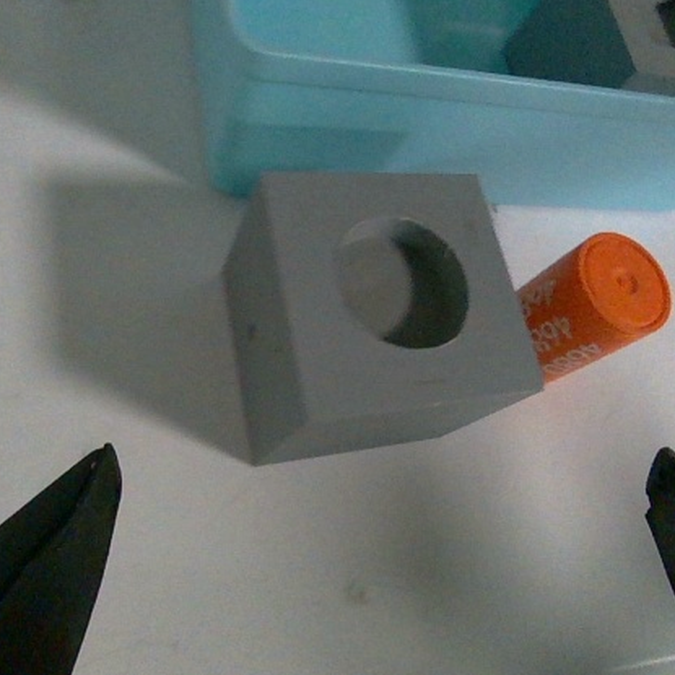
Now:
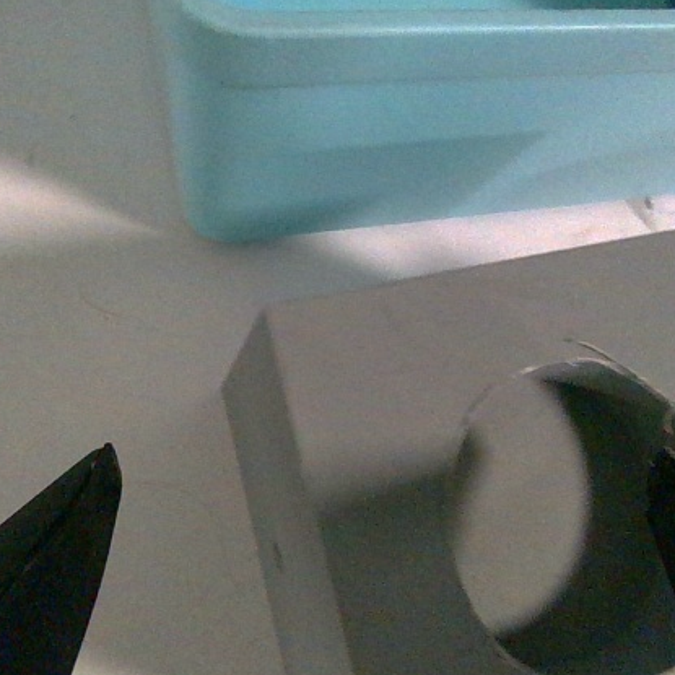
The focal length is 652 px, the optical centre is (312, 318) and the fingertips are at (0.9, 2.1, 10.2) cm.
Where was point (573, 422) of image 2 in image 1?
[407, 263]
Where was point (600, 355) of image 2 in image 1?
[416, 219]
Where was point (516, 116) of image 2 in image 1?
[395, 119]
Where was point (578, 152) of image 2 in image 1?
[431, 149]
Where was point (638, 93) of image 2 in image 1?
[464, 114]
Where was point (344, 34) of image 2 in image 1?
[312, 60]
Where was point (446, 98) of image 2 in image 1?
[360, 103]
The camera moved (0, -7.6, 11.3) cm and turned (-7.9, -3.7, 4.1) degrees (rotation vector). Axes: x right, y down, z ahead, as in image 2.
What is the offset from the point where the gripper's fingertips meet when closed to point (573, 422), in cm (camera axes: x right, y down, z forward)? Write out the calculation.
Match in image 1: (407, 263)
Lens distortion: small
Without the rotation = (407, 263) rotated by (7.9, 3.7, -4.1) degrees = (446, 161)
Parallax in y = 161 - 422 = -261 px
Pixels from centre = 161 - 318 = -157 px
Depth = (focal length × move down - pixels from centre × move ahead) / parallax = (652 × (-7.6) - (-157) × 11.3) / (-261) = (-4955.2 - (-1774.1)) / (-261) = -3181.1 / (-261) = 12.2 cm
Right of the camera = (x - centre x) × depth / focal length = (573 - 312) × 12.2 / 652 = 4.9 cm
Down from the camera = (y - centre y) × depth / focal length = (422 - 318) × 12.2 / 652 = 1.9 cm
Offset = (right, down, depth) - fingertips = (4.9, 1.9, 12.2) - (0.9, 2.1, 10.2) = (4.0, -0.2, 2.0) cm
Between the fingers? no
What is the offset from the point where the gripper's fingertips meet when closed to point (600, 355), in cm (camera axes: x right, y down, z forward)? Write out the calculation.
Match in image 1: (416, 219)
Lens distortion: small
Without the rotation = (416, 219) rotated by (7.9, 3.7, -4.1) degrees = (453, 113)
Parallax in y = 113 - 355 = -242 px
Pixels from centre = 113 - 318 = -205 px
Depth = (focal length × move down - pixels from centre × move ahead) / parallax = (652 × (-7.6) - (-205) × 11.3) / (-242) = (-4955.2 - (-2316.5)) / (-242) = -2638.7 / (-242) = 10.9 cm
Right of the camera = (x - centre x) × depth / focal length = (600 - 312) × 10.9 / 652 = 4.8 cm
Down from the camera = (y - centre y) × depth / focal length = (355 - 318) × 10.9 / 652 = 0.6 cm
Offset = (right, down, depth) - fingertips = (4.8, 0.6, 10.9) - (0.9, 2.1, 10.2) = (3.9, -1.5, 0.7) cm
Between the fingers? maybe
